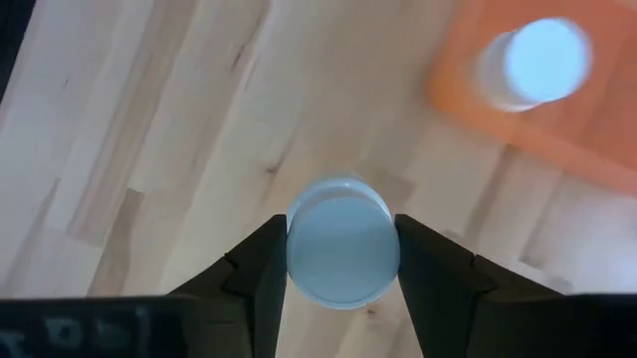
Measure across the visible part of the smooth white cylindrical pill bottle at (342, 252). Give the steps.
True span ≈ 4.2 cm
Endpoints: (342, 177), (342, 308)
Span in the image = 308 - 177 = 131 px
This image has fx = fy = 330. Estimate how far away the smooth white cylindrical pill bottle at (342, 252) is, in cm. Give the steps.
Distance from the camera = focal length * true span / span in the image = 330 * 4.2 / 131 = 10.6 cm
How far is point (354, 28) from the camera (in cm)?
20.9
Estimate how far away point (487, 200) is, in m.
0.218
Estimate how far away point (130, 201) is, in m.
0.219
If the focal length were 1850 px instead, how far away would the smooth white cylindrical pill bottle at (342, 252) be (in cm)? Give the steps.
Distance from the camera = focal length * true span / span in the image = 1850 * 4.2 / 131 = 59.3 cm
